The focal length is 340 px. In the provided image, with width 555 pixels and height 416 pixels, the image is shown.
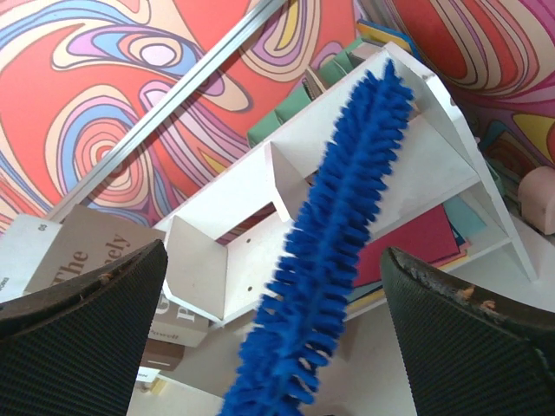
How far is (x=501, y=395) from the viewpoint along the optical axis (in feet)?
0.235

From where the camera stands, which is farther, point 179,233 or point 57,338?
point 179,233

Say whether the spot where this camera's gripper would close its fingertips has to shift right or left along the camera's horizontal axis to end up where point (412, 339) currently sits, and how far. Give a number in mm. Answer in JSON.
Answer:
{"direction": "right", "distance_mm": 48}

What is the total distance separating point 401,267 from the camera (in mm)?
126

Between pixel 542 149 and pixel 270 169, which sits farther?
pixel 542 149

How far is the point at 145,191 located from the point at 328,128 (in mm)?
550

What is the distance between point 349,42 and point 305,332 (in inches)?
25.38

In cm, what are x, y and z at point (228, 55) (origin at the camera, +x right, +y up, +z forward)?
(-9.1, 29.6, 64.9)

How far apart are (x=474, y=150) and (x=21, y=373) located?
0.373m

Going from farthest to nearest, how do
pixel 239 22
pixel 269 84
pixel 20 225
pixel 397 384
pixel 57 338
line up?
pixel 269 84 > pixel 239 22 > pixel 397 384 > pixel 20 225 > pixel 57 338

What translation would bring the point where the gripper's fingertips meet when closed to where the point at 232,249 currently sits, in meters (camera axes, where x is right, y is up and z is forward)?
(-0.071, -0.045, 0.424)

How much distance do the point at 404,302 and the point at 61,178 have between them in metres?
0.858

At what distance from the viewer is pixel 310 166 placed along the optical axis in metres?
0.491

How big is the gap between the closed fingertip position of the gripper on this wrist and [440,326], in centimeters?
7.3

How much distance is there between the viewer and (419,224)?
502mm

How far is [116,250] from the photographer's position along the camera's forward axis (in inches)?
18.75

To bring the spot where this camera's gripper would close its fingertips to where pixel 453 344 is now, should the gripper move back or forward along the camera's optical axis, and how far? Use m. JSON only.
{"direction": "back", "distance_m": 0.060}

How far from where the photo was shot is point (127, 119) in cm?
72.9

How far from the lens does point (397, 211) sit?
0.394m

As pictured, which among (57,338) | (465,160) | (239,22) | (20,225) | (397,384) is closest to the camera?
(57,338)

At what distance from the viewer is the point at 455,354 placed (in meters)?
0.088

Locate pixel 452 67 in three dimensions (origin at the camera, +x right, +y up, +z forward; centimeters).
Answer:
(28.8, 23.7, 55.9)

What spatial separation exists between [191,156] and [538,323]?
2.605 feet

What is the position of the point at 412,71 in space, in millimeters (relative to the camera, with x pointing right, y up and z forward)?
(135, 140, 340)

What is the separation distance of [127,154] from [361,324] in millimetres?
579

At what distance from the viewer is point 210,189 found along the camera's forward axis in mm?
500

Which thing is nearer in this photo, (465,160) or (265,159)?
(465,160)
